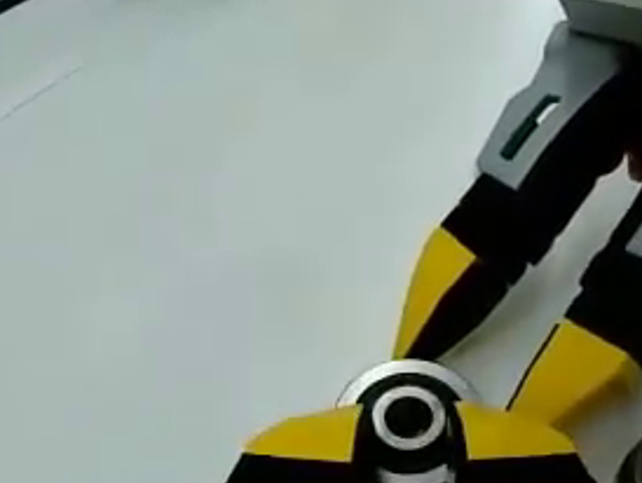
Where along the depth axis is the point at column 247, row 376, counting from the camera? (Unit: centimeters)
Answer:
Roughly 16.7 centimeters
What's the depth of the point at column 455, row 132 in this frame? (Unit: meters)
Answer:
Roughly 0.256 meters
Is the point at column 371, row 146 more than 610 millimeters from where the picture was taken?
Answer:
No
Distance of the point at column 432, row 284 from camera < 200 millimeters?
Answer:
Yes
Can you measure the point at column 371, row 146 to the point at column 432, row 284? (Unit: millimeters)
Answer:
Roughly 125 millimeters
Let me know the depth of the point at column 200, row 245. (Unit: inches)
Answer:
Roughly 8.6 inches
